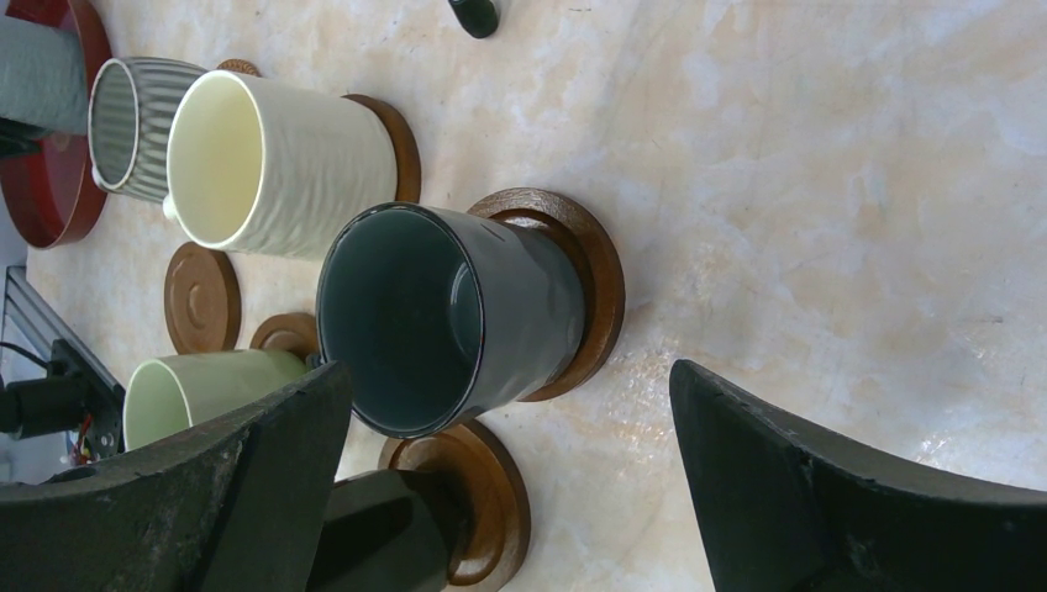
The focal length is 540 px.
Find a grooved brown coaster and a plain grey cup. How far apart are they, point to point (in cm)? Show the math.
Grooved brown coaster: pixel (540, 210), depth ≈ 26.7 cm
Plain grey cup: pixel (452, 307), depth ≈ 28.3 cm
Gap in the image plane ≈ 6.7 cm
Depth gap = 28.3 - 26.7 = 1.6 cm
Straight-line distance = √(gap in the image plane² + depth gap²) = √(6.7² + 1.6²) = 6.9 cm
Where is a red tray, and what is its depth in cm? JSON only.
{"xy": [52, 196], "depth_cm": 64.0}
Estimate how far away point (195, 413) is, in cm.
28.9
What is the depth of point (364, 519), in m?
0.261
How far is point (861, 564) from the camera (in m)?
0.068
